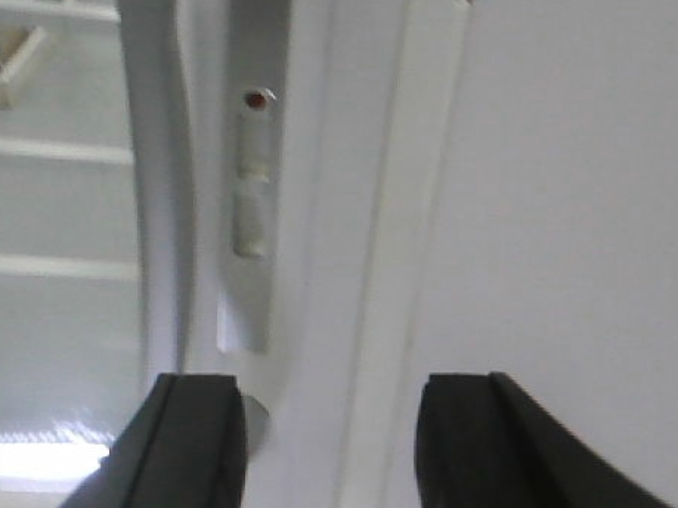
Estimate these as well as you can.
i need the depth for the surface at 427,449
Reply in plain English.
106 mm, roughly.
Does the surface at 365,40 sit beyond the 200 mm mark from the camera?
yes
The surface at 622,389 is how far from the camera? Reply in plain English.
The depth is 455 mm.
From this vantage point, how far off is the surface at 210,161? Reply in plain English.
Roughly 353 mm from the viewpoint.
